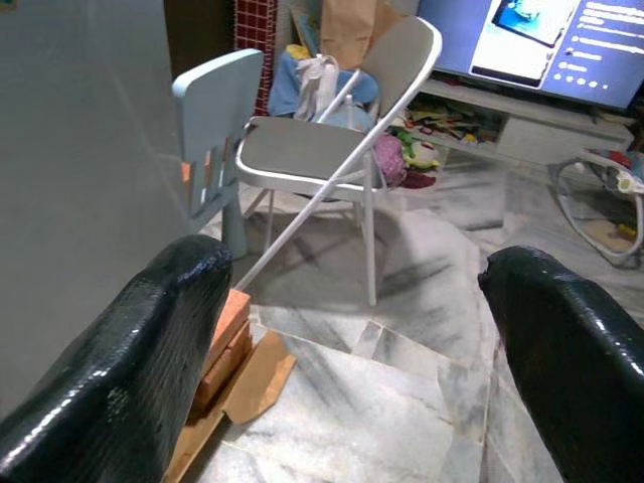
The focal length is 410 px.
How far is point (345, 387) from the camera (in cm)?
96.8
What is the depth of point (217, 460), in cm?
80.7
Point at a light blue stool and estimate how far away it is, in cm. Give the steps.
Position in the image: (219, 108)
Opposite edges: (205, 225), (218, 57)
Size in pixels = √((218 − 205)² + (225 − 57)²) = 169 px
True size ≈ 39.0 cm
Depth = focal length × true size / size in pixels = 410 × 39.0 / 169 = 94.6 cm
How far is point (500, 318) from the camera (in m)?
0.095
